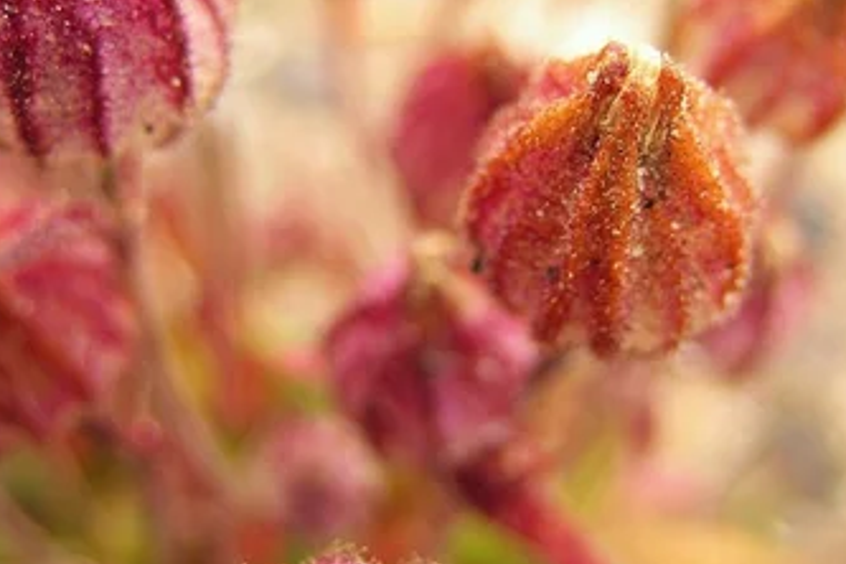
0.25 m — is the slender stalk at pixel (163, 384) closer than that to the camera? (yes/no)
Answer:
Yes
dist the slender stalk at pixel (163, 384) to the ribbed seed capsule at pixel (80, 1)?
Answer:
Estimated: 0.025 m.
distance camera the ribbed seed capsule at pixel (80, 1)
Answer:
Around 0.081 m.
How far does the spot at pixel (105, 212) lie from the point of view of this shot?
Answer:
About 0.093 m from the camera.
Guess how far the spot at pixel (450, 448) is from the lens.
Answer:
The spot at pixel (450, 448) sits about 0.098 m away.
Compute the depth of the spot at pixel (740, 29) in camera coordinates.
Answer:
Depth: 0.092 m.
